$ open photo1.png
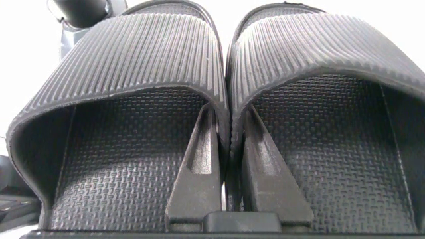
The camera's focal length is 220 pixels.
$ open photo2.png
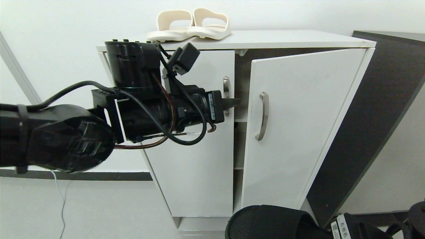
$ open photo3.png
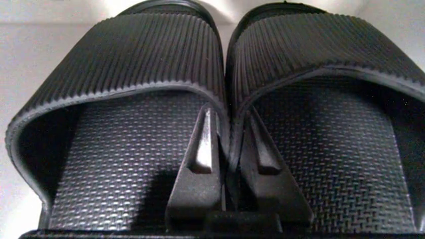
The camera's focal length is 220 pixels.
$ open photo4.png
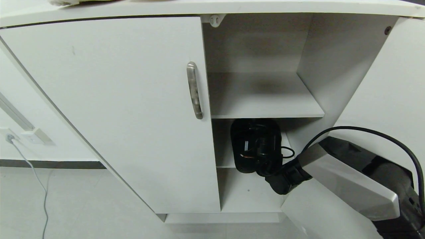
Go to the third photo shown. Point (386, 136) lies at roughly 13 cm from the camera.
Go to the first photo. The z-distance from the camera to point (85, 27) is 39 cm.
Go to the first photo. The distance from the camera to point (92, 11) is 39 cm.
